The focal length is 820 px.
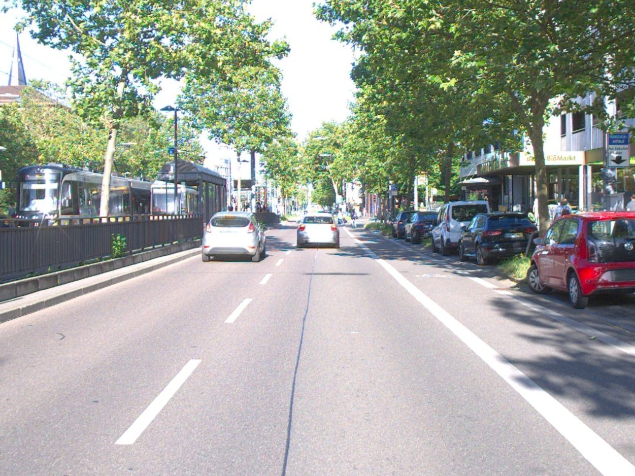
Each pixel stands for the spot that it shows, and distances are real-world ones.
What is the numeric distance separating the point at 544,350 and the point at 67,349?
519 centimetres

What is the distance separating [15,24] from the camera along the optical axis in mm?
21590

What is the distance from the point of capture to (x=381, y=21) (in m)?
17.2

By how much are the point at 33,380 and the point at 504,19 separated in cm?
1275

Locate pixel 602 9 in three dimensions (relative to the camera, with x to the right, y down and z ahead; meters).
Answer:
(4.76, -3.65, 13.48)

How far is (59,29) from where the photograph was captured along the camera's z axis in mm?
24271

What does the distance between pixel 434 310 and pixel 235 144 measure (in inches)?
1723

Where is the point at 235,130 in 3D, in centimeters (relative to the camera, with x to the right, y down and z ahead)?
(-545, -683, 5453)

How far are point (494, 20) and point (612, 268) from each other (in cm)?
580

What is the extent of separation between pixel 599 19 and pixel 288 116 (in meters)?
41.5

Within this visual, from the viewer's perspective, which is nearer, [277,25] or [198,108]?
[277,25]

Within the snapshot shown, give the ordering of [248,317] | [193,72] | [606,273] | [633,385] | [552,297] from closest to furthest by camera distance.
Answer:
[633,385] < [248,317] < [606,273] < [552,297] < [193,72]

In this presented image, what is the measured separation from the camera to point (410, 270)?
20.1 metres

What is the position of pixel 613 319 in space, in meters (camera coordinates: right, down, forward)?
(4.20, 1.10, 11.52)

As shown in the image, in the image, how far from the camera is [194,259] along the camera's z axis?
961 inches

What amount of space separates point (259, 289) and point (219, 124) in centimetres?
3905

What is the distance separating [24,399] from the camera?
6.57m

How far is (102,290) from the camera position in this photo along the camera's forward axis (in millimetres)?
15426

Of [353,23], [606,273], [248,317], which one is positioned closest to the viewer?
[248,317]

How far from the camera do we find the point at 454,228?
28.1m

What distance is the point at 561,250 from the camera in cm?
1390

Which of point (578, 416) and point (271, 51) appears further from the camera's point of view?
point (271, 51)

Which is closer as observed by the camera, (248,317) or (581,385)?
(581,385)
